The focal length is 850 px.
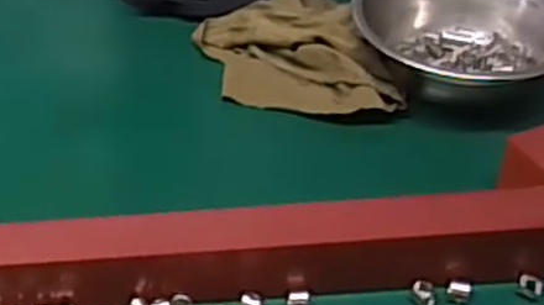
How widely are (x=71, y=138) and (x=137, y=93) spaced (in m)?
0.059

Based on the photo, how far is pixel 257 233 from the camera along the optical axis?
1.291ft

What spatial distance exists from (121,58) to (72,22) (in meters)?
0.049

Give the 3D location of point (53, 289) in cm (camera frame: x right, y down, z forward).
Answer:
(-10.3, 6.5, 39.5)

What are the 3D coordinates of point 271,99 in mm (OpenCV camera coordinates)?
(-1, -32, 510)

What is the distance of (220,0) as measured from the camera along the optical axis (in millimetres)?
602

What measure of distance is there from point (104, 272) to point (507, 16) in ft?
0.942

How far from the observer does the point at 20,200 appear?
57.0 cm

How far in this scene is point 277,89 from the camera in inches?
20.20

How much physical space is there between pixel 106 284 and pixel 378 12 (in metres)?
0.247

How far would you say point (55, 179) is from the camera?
58.0 cm

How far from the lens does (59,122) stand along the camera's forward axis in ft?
1.936

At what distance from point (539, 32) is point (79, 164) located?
12.15 inches

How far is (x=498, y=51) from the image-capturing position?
1.779ft

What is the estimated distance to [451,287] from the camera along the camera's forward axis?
409mm

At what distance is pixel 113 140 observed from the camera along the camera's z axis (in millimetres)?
598

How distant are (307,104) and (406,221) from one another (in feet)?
0.416

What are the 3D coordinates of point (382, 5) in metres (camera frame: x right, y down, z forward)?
(0.067, -0.091, 0.532)
